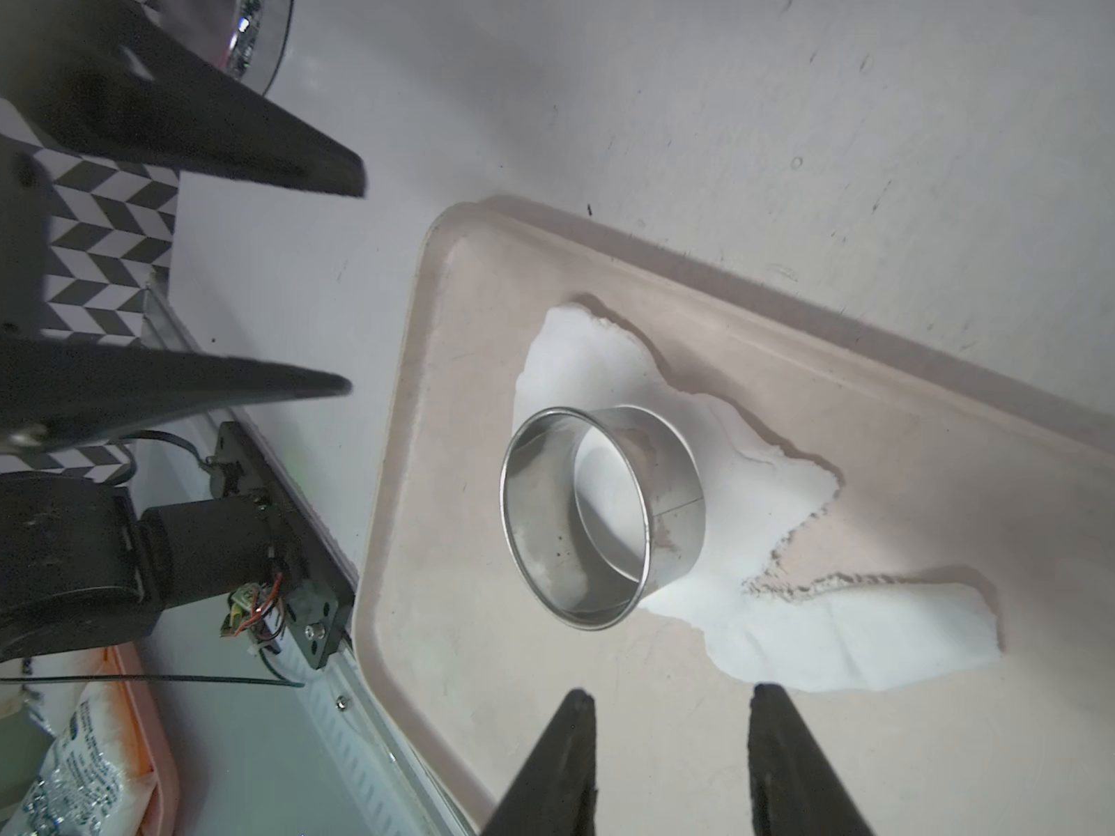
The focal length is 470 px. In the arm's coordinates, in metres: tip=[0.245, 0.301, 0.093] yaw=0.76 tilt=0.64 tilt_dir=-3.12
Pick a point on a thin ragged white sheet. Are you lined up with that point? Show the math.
Thin ragged white sheet: pixel (844, 637)
Where the gripper would land if lowered vertically: (750, 579)
Error right in the image ≈ 0.030 m
Error up in the image ≈ -0.012 m
Image right, in the arm's axes = (cos(yaw), sin(yaw)) = (cos(0.76), sin(0.76)) = (0.725, 0.689)
Image up, in the arm's axes = (-sin(yaw), cos(yaw)) = (-0.689, 0.725)
Move = error right × image right + error up × image up = 0.030 × (0.725, 0.689) + (-0.012) × (-0.689, 0.725) = (0.030, 0.012) m
Target = tip + move = (0.245, 0.301) + (0.030, 0.012) = (0.275, 0.313) m
Distance to move = √(0.030² + 0.012²) = 0.032 m
Lined up (within 0.02 m)? 0.032 ≥ 0.02, so no
